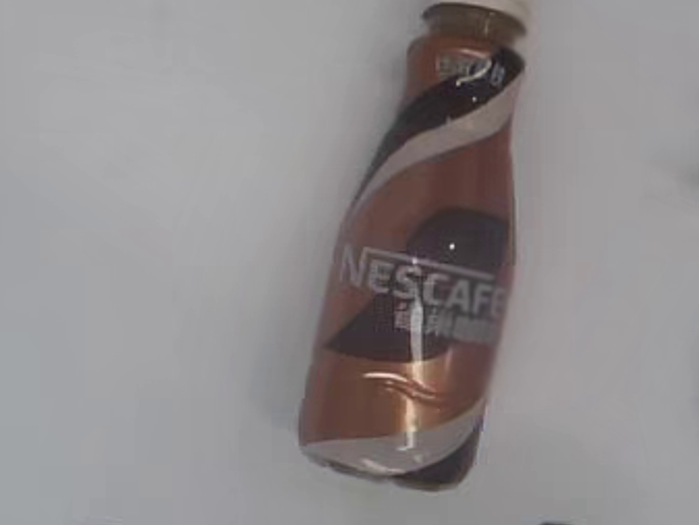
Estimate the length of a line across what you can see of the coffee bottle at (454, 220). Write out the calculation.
True size ~ 5.1 cm
Edge pixels: (353, 200), (515, 233)
Size in pixels = sqrt((515 - 353)**2 + (233 - 200)**2) = 165 px
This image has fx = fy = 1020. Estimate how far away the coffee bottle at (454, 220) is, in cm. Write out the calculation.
Distance from the camera = focal length * true size / size in pixels = 1020 * 5.1 / 165 = 31.5 cm
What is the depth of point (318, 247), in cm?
35.5
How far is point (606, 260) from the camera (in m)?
0.358
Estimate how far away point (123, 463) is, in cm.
36.1
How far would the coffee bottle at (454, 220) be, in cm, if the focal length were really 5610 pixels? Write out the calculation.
Distance from the camera = focal length * true size / size in pixels = 5610 * 5.1 / 165 = 173.4 cm
